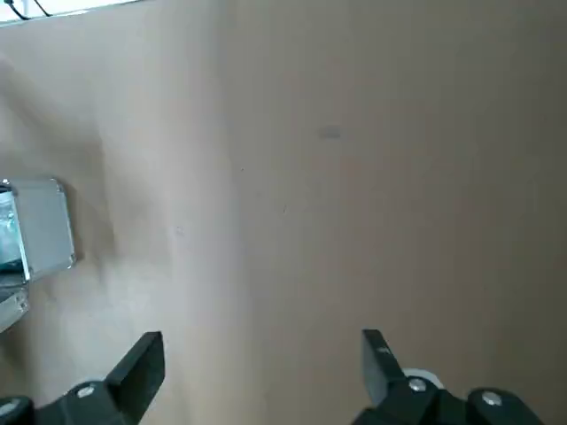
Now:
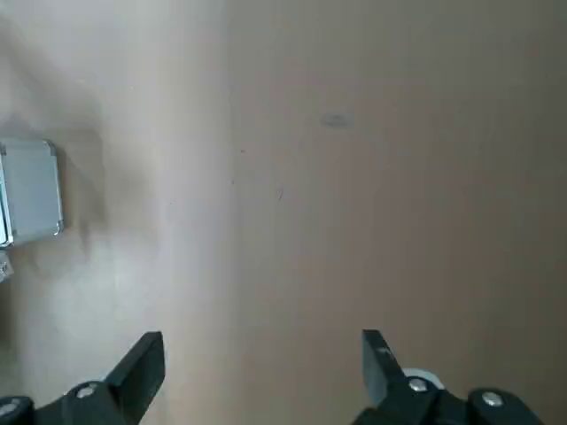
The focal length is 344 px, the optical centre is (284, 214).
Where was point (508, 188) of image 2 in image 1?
[505, 180]
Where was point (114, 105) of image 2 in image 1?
[116, 138]
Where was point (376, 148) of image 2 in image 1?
[372, 154]
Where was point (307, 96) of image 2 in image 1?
[300, 110]
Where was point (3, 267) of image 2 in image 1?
[22, 304]
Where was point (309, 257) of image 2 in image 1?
[317, 266]
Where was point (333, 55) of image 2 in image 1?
[321, 69]
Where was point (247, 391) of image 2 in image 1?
[269, 405]
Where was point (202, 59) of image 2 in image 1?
[196, 86]
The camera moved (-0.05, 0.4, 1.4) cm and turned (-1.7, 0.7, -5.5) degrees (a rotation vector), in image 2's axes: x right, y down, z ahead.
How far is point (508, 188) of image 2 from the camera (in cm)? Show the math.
In image 1: (505, 180)
Lens distortion: small
Without the rotation = (505, 180) rotated by (1.7, -0.7, 5.5) degrees = (502, 191)
Shift in x = 502 − 508 = -6 px, too small to triangulate
Estimated depth ≈ 56.2 cm
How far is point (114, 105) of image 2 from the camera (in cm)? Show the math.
In image 1: (116, 138)
Lens distortion: small
Without the rotation = (116, 138) rotated by (1.7, -0.7, 5.5) degrees = (118, 111)
Shift in y = 111 − 105 = 6 px, too small to triangulate
Estimated depth ≈ 57.8 cm
